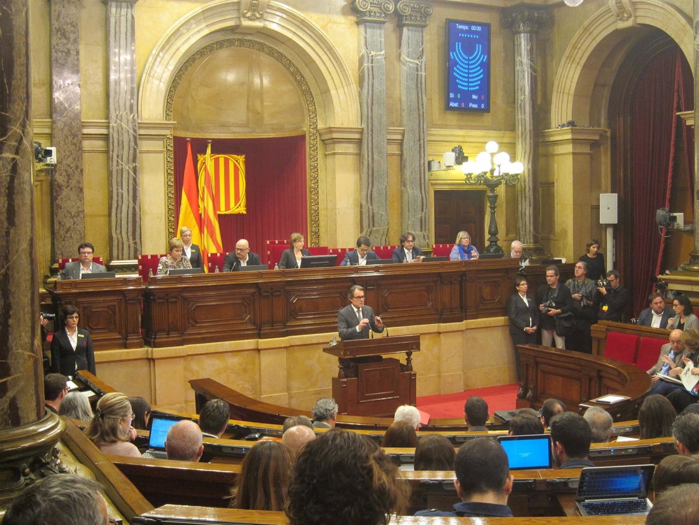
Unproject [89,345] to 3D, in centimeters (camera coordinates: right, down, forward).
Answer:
(-233, 74, 738)

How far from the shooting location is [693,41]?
10.4 metres

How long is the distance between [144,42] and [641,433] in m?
8.22

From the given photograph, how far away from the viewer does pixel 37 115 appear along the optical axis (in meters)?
10.0

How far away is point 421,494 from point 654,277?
9.72 metres

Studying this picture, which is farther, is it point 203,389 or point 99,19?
point 99,19

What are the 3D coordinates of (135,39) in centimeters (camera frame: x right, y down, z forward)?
(-273, -284, 1052)

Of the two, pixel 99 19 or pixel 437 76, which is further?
pixel 437 76

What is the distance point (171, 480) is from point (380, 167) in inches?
360

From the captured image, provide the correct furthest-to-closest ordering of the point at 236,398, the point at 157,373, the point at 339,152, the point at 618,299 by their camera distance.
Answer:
the point at 339,152 → the point at 618,299 → the point at 157,373 → the point at 236,398

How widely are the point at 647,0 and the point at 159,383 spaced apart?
8.24 meters

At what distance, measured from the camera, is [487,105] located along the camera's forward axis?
514 inches

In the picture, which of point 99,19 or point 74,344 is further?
point 99,19

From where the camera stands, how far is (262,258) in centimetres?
1262

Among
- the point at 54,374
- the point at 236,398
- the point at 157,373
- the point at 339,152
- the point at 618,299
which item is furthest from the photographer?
the point at 339,152

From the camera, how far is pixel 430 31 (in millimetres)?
12578

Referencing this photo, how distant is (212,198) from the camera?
1207cm

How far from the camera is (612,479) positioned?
3201 mm

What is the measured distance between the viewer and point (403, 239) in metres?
10.5

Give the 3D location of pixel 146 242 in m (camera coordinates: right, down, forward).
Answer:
(-2.65, -0.26, 10.76)

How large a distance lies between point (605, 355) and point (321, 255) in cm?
331

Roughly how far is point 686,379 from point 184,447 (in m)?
4.47

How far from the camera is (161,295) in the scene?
828 centimetres
